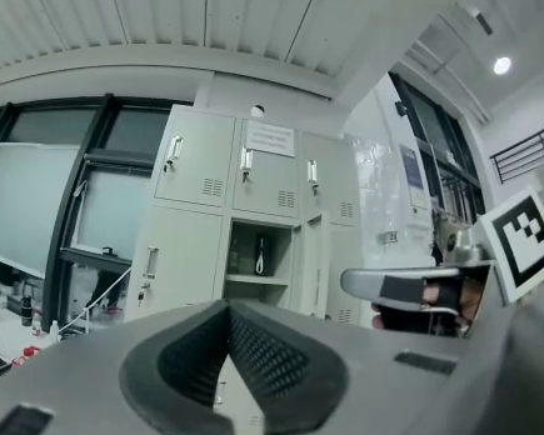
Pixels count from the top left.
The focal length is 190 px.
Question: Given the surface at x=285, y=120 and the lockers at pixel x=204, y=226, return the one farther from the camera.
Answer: I'd go with the surface at x=285, y=120.

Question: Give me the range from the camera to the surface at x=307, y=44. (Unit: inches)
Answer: About 49.8 inches from the camera.

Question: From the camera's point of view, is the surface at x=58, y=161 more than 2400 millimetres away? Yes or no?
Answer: No

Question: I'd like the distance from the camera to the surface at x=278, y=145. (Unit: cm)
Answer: It's roughly 79.7 centimetres from the lens.

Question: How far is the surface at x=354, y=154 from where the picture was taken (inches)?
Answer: That's 37.2 inches.

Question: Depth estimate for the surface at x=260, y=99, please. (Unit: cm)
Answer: The depth is 140.9 centimetres.

